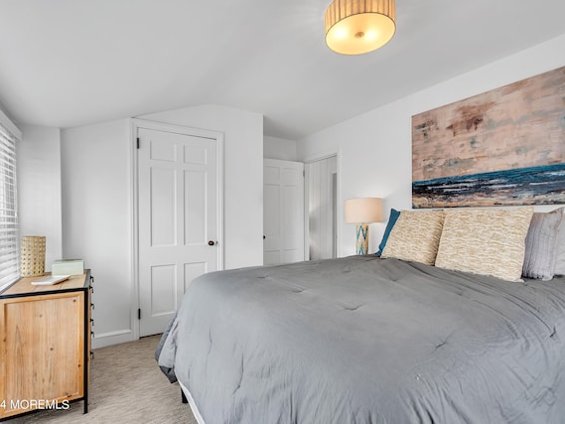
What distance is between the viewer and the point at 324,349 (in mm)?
851

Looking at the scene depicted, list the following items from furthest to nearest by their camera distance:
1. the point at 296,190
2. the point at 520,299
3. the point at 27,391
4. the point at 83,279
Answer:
the point at 296,190 > the point at 83,279 > the point at 27,391 > the point at 520,299

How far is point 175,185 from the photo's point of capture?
10.4 ft

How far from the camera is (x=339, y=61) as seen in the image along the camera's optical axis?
7.61 ft

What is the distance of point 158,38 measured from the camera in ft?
5.47

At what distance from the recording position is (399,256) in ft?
7.43

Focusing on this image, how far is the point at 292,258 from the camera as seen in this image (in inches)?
178

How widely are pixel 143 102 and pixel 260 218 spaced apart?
1735 mm

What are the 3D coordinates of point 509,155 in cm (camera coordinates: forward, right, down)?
(222, 171, -42)

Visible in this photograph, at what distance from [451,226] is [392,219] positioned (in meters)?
0.75

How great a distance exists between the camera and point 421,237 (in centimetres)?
217

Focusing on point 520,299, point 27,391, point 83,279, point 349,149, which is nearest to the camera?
point 520,299

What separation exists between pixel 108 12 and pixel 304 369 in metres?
1.63

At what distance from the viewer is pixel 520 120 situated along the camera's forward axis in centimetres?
216

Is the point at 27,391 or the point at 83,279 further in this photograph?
the point at 83,279

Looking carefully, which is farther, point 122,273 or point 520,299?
point 122,273

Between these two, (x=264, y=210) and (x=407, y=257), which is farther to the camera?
(x=264, y=210)

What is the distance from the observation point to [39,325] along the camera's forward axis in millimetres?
1749

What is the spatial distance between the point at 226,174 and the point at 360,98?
166cm

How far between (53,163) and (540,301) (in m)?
3.33

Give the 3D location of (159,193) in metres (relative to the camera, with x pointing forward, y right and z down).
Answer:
(3.09, -1.25, -0.19)

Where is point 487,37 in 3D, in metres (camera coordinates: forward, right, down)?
(2.01, 1.39, -1.19)

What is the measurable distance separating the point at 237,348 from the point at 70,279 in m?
1.53
